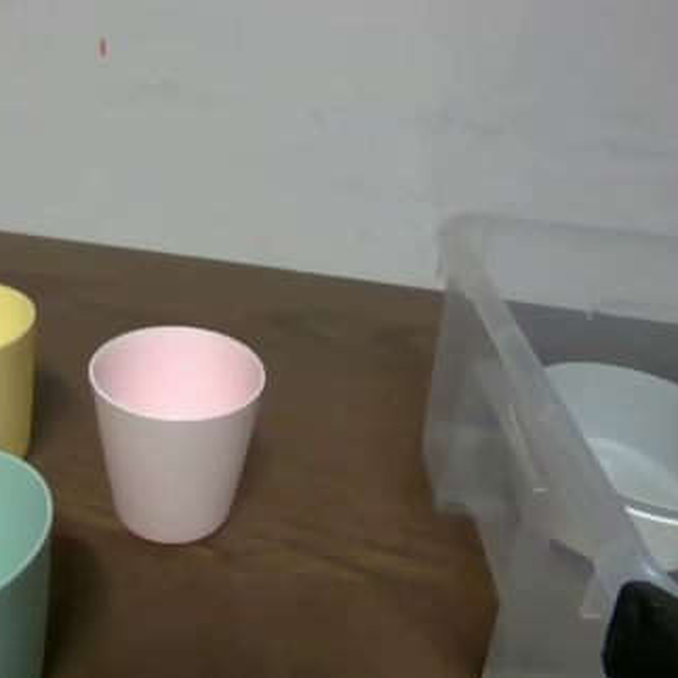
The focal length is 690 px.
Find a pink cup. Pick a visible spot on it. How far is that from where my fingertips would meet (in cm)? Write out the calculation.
Where the fingertips would meet: pixel (261, 622), depth ≈ 9.5 cm
Pink cup: pixel (175, 430), depth ≈ 27.8 cm
Ahead = object depth - fingertip depth = 27.8 - 9.5 = 18.3 cm
Right of the fingertips ≈ -3.7 cm
Down from the fingertips ≈ -1.4 cm
Straight-line distance = √(ahead² + right² + down²) = √(18.3² + (-3.7)² + (-1.4)²) = 18.7 cm
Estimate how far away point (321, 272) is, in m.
0.62
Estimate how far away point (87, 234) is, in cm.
62.8
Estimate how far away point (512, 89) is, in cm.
51.9
